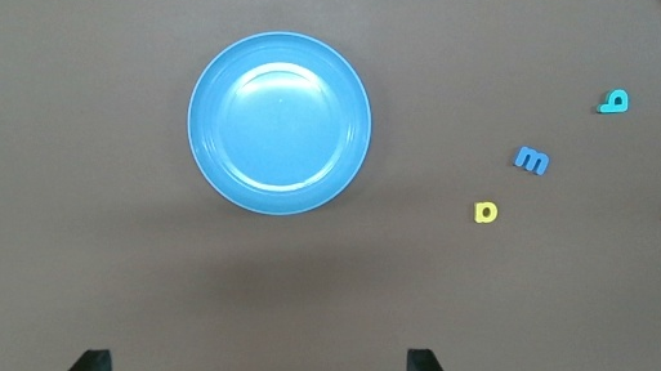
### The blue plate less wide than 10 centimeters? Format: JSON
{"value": false}

